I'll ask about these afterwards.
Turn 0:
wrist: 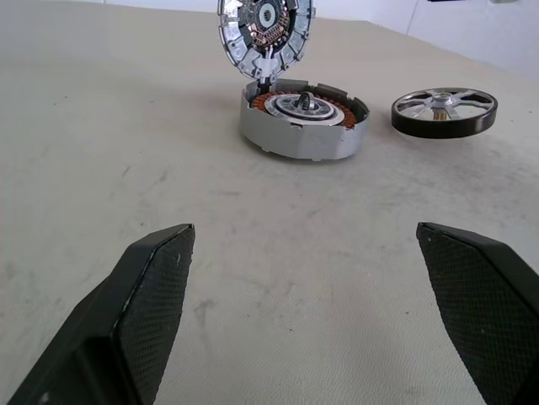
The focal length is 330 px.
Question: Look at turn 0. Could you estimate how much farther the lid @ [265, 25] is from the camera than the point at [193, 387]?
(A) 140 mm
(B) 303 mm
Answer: (A) 140 mm

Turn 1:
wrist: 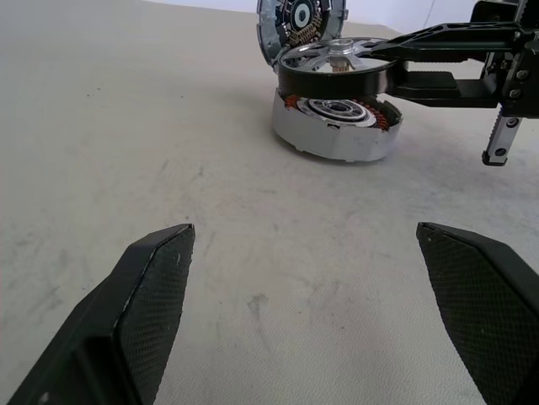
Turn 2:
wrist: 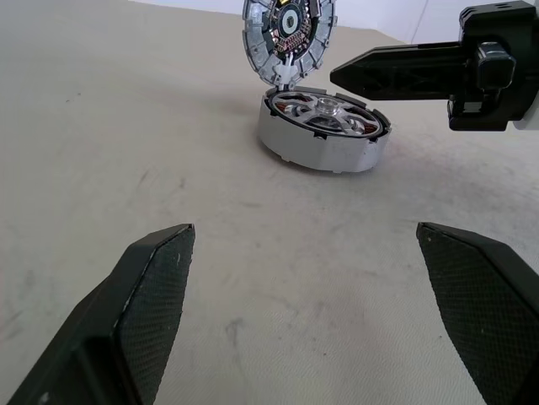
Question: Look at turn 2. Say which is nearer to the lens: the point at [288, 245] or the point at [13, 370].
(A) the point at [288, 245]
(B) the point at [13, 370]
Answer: (B) the point at [13, 370]

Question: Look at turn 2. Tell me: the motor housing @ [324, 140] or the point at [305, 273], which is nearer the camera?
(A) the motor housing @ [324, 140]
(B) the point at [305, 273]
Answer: (B) the point at [305, 273]

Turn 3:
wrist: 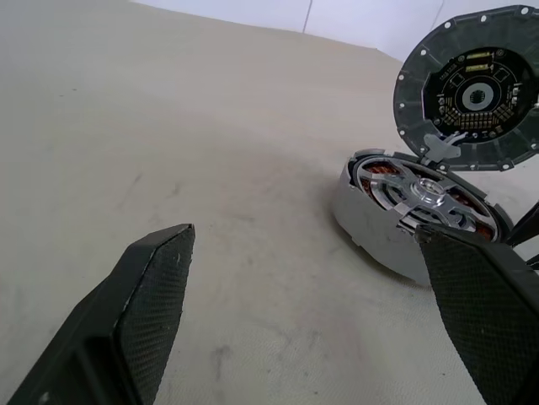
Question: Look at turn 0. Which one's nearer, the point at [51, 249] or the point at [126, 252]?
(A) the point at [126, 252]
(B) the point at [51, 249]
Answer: (A) the point at [126, 252]

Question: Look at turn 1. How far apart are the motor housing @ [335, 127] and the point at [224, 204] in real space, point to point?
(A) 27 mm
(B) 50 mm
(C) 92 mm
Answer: (C) 92 mm

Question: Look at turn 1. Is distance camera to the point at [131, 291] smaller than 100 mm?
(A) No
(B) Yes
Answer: (B) Yes

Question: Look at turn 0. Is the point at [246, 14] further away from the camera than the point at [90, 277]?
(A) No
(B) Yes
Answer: (B) Yes

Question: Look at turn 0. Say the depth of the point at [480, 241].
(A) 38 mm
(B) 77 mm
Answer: (B) 77 mm

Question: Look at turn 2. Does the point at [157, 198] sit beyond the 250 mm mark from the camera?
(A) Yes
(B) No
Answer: (B) No

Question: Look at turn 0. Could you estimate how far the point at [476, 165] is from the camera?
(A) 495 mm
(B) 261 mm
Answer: (B) 261 mm

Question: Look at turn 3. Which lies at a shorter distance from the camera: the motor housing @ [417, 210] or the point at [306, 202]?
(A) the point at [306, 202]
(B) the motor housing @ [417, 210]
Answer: (B) the motor housing @ [417, 210]

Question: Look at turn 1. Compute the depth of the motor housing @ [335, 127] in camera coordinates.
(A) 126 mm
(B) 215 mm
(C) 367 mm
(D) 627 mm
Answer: (B) 215 mm

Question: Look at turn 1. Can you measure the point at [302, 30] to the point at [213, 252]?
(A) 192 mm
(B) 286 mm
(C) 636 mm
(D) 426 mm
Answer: (A) 192 mm

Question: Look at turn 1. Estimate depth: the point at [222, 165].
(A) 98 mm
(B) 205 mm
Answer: (B) 205 mm

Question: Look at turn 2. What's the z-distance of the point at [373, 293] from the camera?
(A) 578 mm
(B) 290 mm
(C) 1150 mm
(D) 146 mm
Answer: (D) 146 mm

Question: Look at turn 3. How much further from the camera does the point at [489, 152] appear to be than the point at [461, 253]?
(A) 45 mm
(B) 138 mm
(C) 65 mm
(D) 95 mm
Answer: (D) 95 mm

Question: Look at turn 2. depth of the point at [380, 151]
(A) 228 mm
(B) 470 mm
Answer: (A) 228 mm

